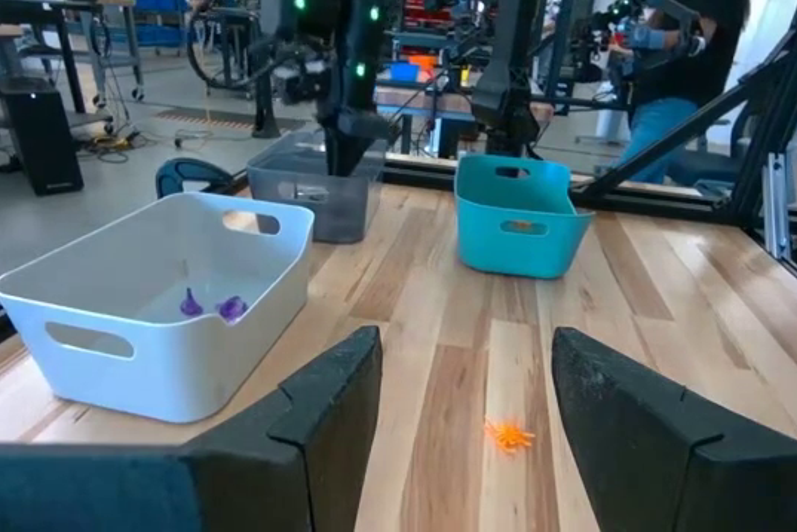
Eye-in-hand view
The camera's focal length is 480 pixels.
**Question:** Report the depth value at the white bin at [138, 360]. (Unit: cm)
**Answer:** Around 27.9 cm

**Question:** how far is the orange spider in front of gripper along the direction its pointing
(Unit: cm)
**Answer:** Around 16.3 cm

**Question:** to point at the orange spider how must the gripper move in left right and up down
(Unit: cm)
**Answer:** Right: 4.4 cm / down: 15.9 cm

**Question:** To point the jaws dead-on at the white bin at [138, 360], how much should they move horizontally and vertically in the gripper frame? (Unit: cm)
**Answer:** Left: 17.9 cm / down: 9.0 cm

